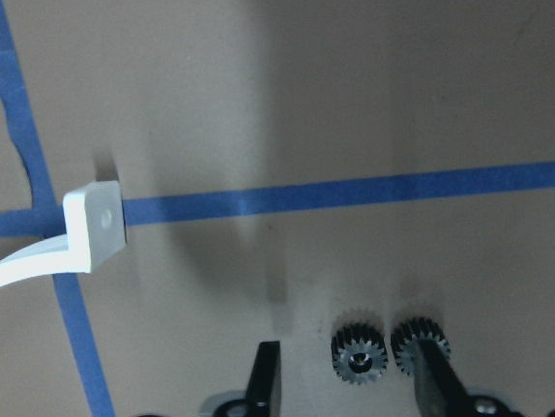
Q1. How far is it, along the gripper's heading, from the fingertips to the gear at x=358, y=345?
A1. 1.5 centimeters.

